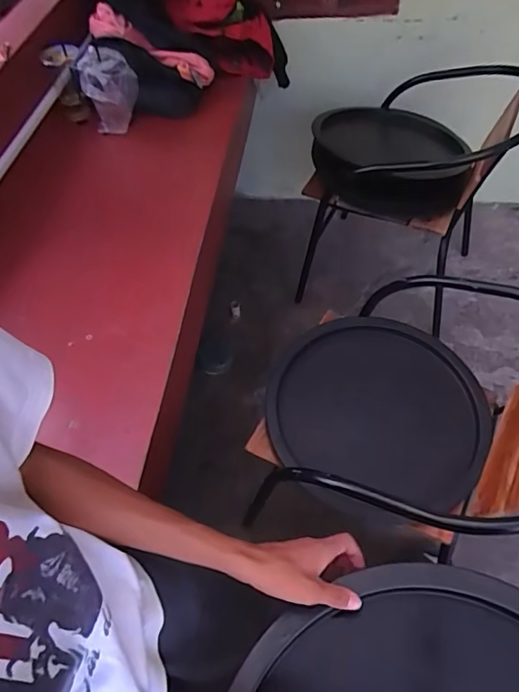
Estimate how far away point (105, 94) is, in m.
1.097
